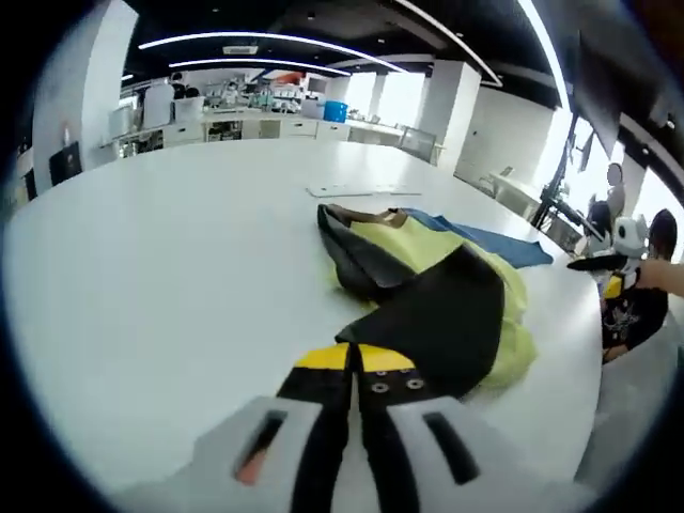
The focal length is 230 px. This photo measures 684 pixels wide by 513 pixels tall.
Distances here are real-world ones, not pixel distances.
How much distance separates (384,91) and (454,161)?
10.138 feet

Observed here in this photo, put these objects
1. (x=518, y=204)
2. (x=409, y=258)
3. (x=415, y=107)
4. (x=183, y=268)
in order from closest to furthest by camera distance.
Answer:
1. (x=183, y=268)
2. (x=409, y=258)
3. (x=518, y=204)
4. (x=415, y=107)

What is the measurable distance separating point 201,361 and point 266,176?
39.8 centimetres

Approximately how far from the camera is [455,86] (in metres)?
3.162

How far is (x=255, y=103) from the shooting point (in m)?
4.456

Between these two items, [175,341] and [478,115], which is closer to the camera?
[175,341]

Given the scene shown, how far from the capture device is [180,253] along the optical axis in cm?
20.5

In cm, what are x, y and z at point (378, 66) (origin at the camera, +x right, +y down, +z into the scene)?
(80.1, -542.5, 499.4)

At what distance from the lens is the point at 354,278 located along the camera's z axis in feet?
0.701

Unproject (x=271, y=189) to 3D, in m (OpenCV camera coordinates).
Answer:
(-0.147, -0.111, 0.386)

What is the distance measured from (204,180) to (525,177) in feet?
17.099

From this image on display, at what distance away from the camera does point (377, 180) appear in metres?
0.549

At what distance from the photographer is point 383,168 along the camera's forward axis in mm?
672

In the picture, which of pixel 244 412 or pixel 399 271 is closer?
pixel 244 412

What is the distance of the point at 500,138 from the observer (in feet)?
12.084

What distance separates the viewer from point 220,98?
12.967 feet

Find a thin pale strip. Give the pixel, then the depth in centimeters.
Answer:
(358, 190), 45.6 centimeters

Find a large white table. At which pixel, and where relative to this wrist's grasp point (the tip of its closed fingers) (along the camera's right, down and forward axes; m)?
[160, 246], offset (-0.236, -0.055, 0.081)

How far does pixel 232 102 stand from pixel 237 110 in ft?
4.147
